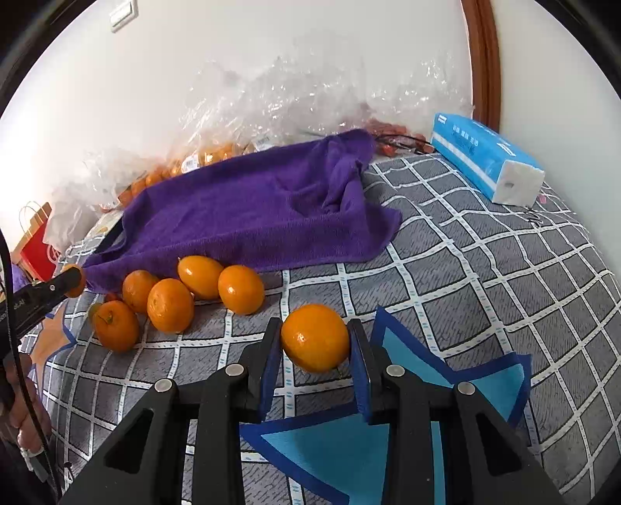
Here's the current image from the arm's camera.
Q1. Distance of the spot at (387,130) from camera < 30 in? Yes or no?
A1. yes

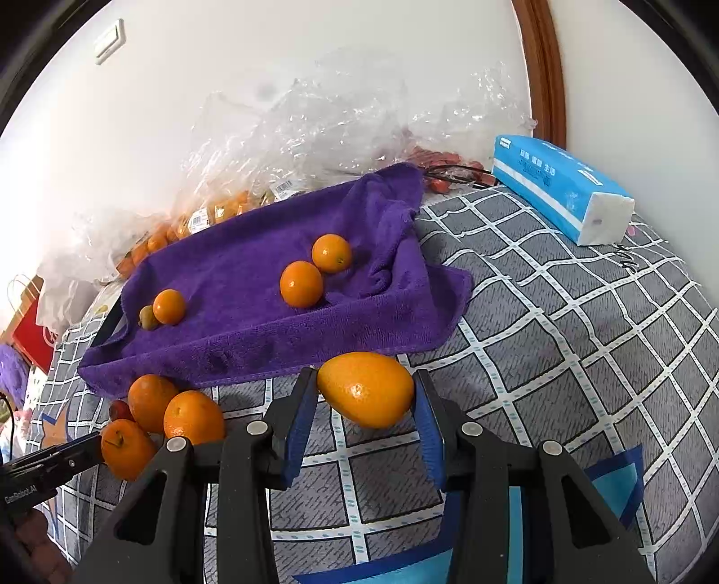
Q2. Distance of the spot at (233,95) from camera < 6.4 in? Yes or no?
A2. no

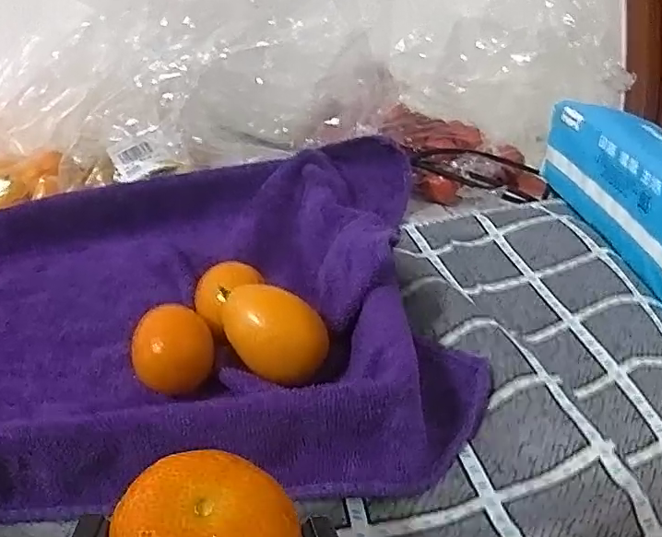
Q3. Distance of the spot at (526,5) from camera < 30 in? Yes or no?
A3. yes

